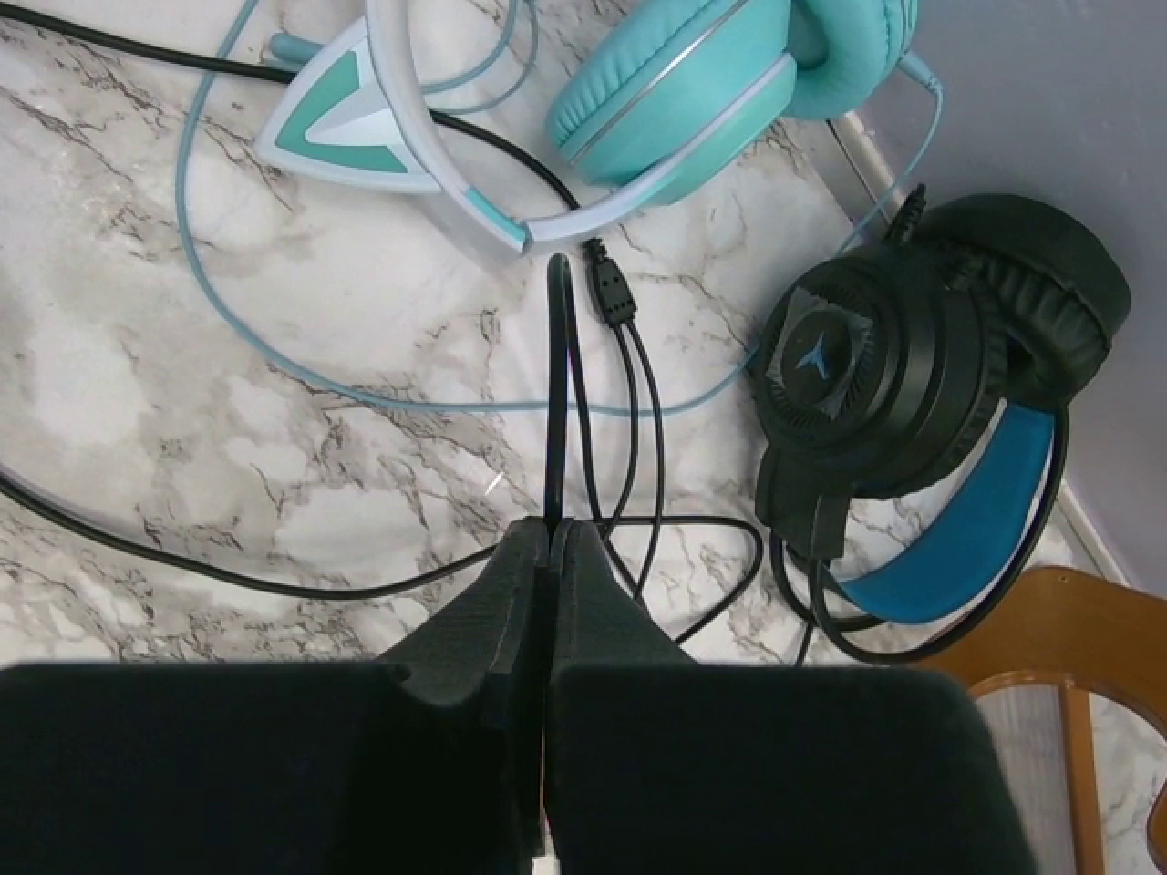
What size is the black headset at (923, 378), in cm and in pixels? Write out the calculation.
Actual size ≈ 20.9 cm
Endpoints: (824, 630), (995, 196)
Size in the image = √((995 − 824)² + (630 − 196)²) = 466 px
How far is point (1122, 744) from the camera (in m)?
0.53
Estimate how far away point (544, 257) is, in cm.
28.0
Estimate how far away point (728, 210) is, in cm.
31.1
